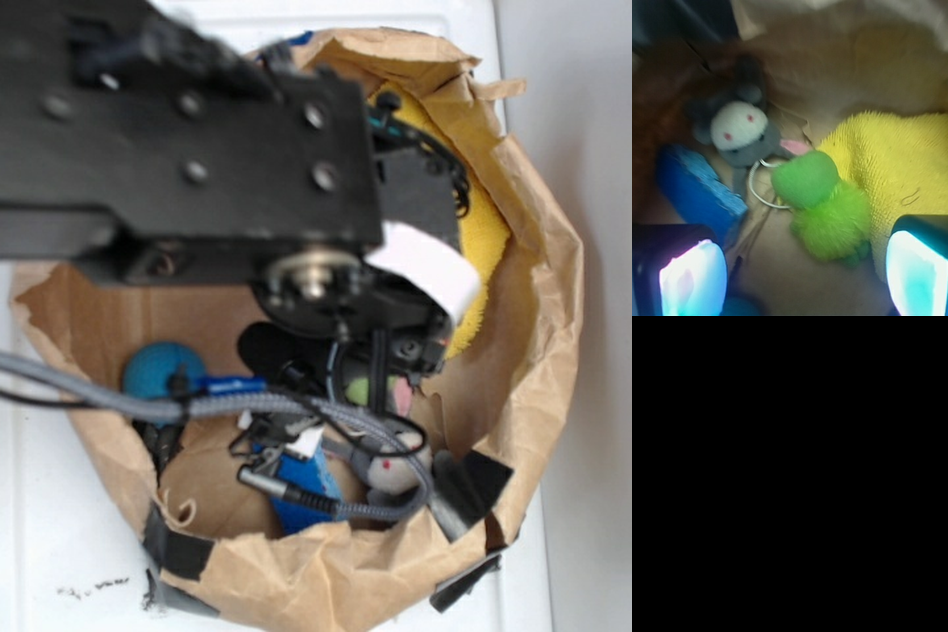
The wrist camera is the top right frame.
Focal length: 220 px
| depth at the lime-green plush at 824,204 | 11 centimeters |
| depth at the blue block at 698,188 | 13 centimeters |
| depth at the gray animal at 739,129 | 12 centimeters |
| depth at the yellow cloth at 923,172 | 12 centimeters |
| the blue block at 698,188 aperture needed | 3 centimeters |
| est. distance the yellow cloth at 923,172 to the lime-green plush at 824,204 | 6 centimeters |
